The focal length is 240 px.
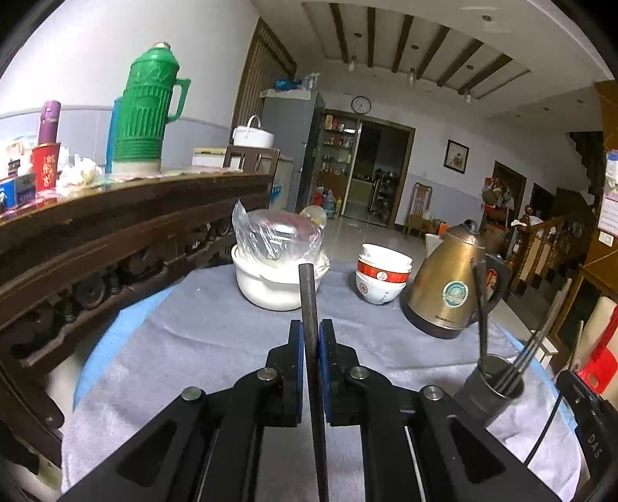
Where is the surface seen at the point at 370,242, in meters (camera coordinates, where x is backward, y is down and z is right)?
(-3.338, -0.124, 0.870)

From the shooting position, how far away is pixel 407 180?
4273 mm

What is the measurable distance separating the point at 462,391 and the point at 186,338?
15.06 inches

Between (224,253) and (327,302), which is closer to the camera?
(327,302)

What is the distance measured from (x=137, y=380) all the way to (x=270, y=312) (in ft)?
0.837

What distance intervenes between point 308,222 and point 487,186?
5.202 meters

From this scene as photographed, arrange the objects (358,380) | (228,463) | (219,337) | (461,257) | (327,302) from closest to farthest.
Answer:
1. (228,463)
2. (358,380)
3. (219,337)
4. (461,257)
5. (327,302)

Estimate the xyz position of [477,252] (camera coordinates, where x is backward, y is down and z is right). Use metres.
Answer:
(-0.384, -0.002, 0.324)

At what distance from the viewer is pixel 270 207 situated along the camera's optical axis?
2180 millimetres

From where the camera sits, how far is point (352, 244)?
308.8 cm

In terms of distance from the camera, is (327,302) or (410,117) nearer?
(327,302)

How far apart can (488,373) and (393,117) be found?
4780mm

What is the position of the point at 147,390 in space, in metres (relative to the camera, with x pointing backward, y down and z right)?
(-0.203, 0.162, -0.192)

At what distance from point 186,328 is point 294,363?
0.308m

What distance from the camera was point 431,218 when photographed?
4.192 m

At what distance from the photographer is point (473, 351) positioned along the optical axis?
1.253 feet

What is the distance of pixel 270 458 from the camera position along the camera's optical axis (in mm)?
172

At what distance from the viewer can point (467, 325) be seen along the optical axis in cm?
46.8

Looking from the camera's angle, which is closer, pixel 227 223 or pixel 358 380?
pixel 358 380

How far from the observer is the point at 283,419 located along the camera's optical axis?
64mm

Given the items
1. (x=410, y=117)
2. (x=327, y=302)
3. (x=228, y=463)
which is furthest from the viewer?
(x=410, y=117)

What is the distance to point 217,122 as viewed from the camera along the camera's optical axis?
1919 millimetres

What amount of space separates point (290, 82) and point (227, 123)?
41.70 inches
